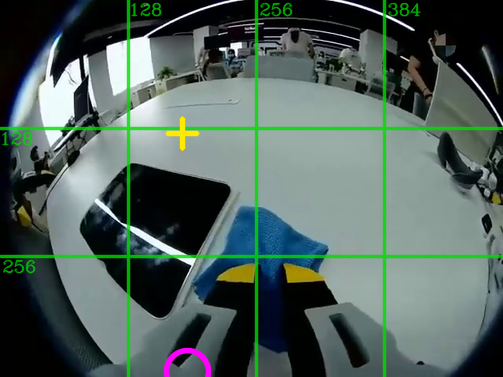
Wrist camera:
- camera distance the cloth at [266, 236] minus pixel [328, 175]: -86 millimeters
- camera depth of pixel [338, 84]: 2039 millimeters
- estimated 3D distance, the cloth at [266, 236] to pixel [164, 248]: 97 millimeters
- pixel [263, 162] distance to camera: 223 millimeters
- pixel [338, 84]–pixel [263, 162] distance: 2779 millimeters
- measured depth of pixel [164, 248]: 128 millimeters
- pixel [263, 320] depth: 83 millimeters
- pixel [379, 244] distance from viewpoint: 131 millimeters
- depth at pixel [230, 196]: 173 millimeters
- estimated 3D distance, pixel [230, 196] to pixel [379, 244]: 167 millimeters
